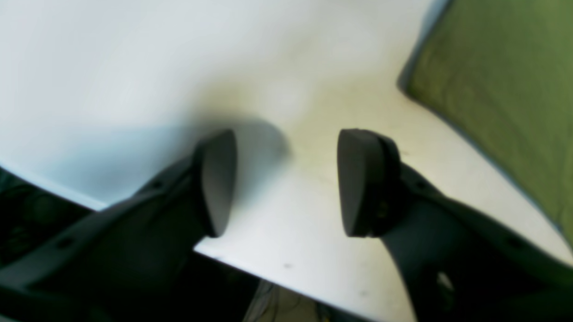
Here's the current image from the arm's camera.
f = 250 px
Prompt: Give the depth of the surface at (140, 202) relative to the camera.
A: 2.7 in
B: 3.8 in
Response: A

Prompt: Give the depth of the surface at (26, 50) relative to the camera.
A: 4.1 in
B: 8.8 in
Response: A

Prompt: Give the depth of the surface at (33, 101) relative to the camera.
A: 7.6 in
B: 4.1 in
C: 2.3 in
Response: B

